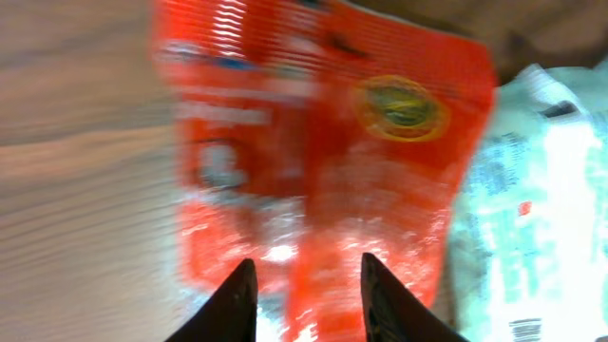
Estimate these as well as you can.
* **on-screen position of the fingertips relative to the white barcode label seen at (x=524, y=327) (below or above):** above
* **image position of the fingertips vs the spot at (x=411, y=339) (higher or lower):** higher
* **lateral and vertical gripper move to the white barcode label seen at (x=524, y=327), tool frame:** right by 0.095m / down by 0.043m
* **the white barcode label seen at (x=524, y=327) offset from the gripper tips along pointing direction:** 0.019m
